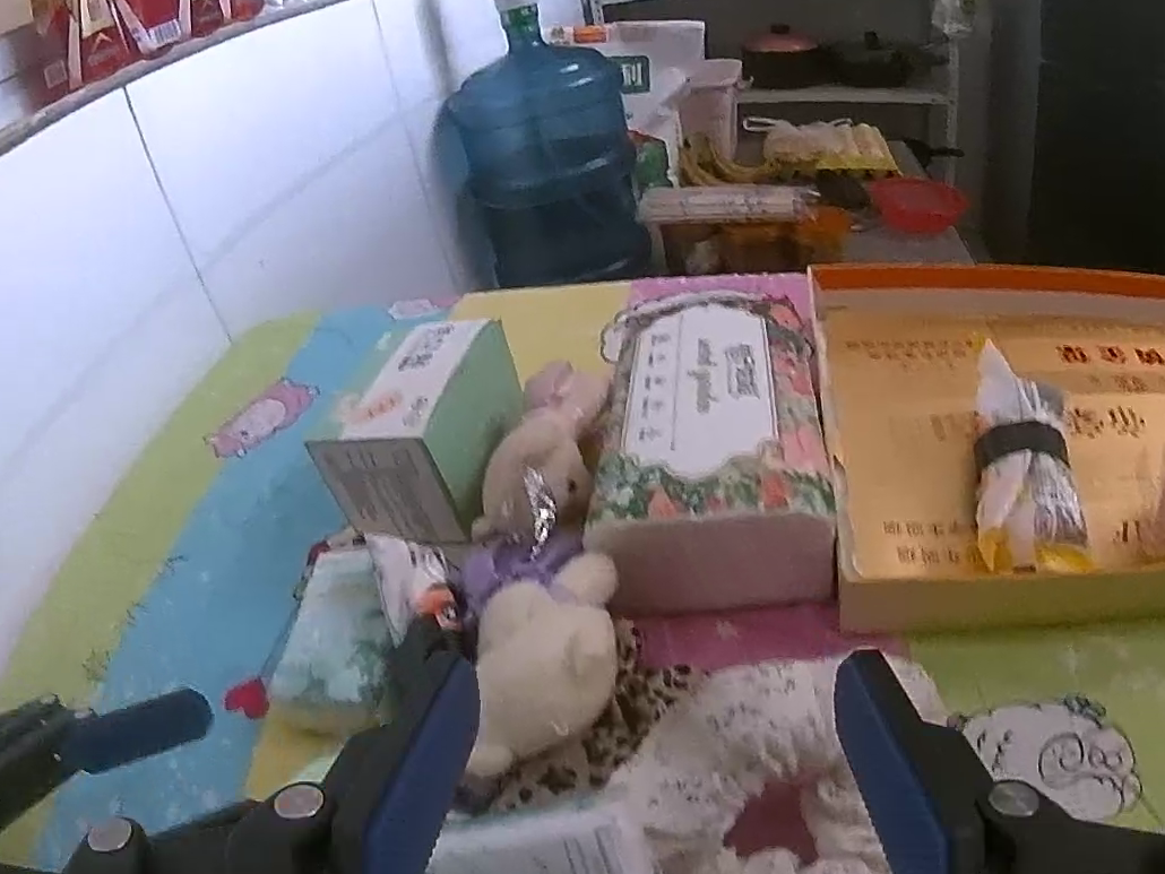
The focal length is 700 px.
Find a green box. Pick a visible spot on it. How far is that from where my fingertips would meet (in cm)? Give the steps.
Where the fingertips would meet: pixel (667, 668), depth ~ 12.9 cm
Green box: pixel (402, 449), depth ~ 27.1 cm
Forward = object depth - fingertip depth = 27.1 - 12.9 = 14.2 cm
Right of the fingertips ~ -10.7 cm
Down from the fingertips ~ -4.8 cm
Straight-line distance = sqrt(forward**2 + right**2 + down**2) = sqrt(14.2**2 + (-10.7)**2 + (-4.8)**2) = 18.4 cm
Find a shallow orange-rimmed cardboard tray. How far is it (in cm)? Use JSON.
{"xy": [1156, 368], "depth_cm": 32.9}
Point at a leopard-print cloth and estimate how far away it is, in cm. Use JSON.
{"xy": [578, 766], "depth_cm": 19.7}
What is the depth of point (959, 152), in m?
1.72
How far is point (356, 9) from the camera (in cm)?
66.4
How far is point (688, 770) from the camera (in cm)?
18.5
